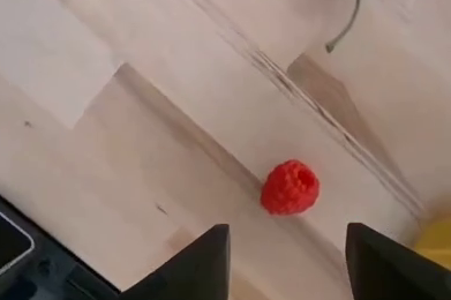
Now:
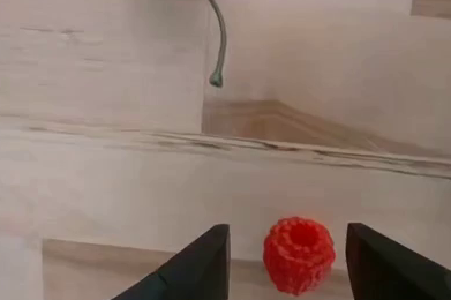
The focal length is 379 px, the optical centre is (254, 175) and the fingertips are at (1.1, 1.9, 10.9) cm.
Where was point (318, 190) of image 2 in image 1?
[328, 160]
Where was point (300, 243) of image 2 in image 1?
[302, 181]
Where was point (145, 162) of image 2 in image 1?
[235, 62]
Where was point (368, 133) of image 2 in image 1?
[382, 147]
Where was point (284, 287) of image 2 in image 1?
[269, 201]
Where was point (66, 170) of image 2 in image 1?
[178, 29]
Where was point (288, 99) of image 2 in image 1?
[352, 92]
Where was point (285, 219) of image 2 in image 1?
[299, 161]
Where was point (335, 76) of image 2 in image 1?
[389, 99]
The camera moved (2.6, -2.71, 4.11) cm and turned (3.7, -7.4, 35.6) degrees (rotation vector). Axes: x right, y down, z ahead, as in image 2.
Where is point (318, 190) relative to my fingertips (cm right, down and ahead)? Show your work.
Match in image 1: (328, 160)
Lens distortion: small
With the camera's turn undone = (328, 160) rotated by (-3.7, 7.4, -35.6) degrees = (361, 127)
Parallax in y = 127 - 190 = -63 px
Pixels from centre = 127 - 175 = -48 px
Depth = (focal length × move down - pixels from centre × move ahead) / parallax = (379 × (-2.71) - (-48) × 4.11) / (-63) = (-1027.09 - (-197.28)) / (-63) = -829.81 / (-63) = 13.2 cm
Right of the camera = (x - centre x) × depth / focal length = (318 - 254) × 13.2 / 379 = 2.2 cm
Down from the camera = (y - centre y) × depth / focal length = (190 - 175) × 13.2 / 379 = 0.5 cm
Offset = (right, down, depth) - fingertips = (2.2, 0.5, 13.2) - (1.1, 1.9, 10.9) = (1.1, -1.4, 2.3) cm
Is that point where the fingertips would close? no
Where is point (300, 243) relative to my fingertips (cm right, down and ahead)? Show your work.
Match in image 1: (302, 181)
Lens distortion: small
With the camera's turn undone = (302, 181) rotated by (-3.7, 7.4, -35.6) degrees = (352, 160)
Parallax in y = 160 - 243 = -83 px
Pixels from centre = 160 - 175 = -15 px
Depth = (focal length × move down - pixels from centre × move ahead) / parallax = (379 × (-2.71) - (-15) × 4.11) / (-83) = (-1027.09 - (-61.65)) / (-83) = -965.44 / (-83) = 11.6 cm
Right of the camera = (x - centre x) × depth / focal length = (300 - 254) × 11.6 / 379 = 1.4 cm
Down from the camera = (y - centre y) × depth / focal length = (243 - 175) × 11.6 / 379 = 2.1 cm
Offset = (right, down, depth) - fingertips = (1.4, 2.1, 11.6) - (1.1, 1.9, 10.9) = (0.3, 0.2, 0.7) cm
Is that point where the fingertips would close? maybe
